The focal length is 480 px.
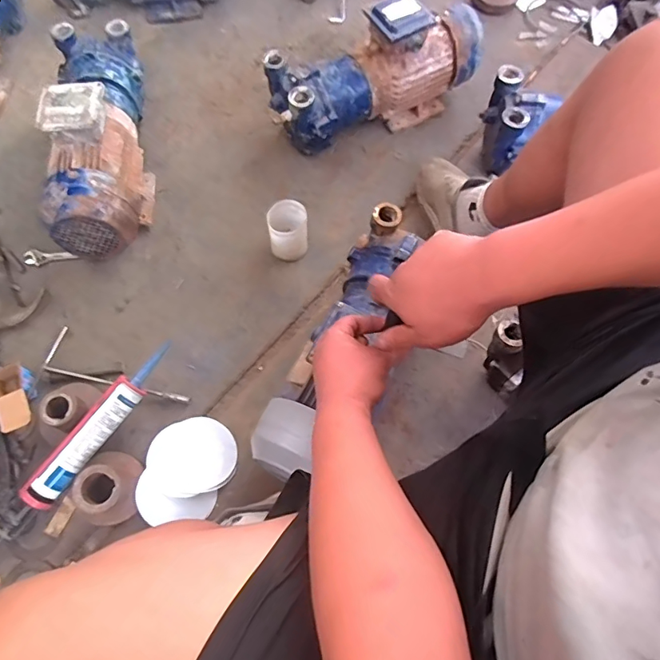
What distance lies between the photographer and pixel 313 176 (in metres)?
1.077

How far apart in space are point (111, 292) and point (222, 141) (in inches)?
17.29

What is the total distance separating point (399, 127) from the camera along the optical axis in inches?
45.56

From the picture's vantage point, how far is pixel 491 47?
1.279 metres

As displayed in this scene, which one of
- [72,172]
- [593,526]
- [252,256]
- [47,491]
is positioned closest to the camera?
[593,526]

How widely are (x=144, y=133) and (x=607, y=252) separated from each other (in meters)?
1.061

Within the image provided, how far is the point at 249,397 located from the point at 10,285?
535 millimetres

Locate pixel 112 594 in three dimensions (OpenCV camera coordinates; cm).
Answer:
(-13.8, 16.8, 29.1)

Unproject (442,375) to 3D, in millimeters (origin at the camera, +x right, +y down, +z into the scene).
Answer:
(213, 89, 923)

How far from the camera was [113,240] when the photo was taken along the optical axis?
895mm

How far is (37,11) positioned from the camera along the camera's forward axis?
4.051ft

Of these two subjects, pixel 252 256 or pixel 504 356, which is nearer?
pixel 504 356

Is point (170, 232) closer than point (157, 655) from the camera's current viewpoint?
No

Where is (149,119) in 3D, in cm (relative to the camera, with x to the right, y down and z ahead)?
(-42.6, -49.4, 112.7)

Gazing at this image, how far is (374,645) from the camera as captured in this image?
26.8 cm

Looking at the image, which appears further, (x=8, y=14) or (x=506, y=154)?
(x=8, y=14)

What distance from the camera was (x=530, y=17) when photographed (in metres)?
1.356

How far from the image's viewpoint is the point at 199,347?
0.908 meters

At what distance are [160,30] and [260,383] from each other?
977 millimetres

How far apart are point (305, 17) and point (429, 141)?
51.6 cm

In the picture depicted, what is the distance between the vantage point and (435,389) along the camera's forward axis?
906 mm

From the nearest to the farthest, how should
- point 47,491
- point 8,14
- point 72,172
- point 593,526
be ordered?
point 593,526 < point 47,491 < point 72,172 < point 8,14

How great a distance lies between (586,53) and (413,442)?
1138 millimetres
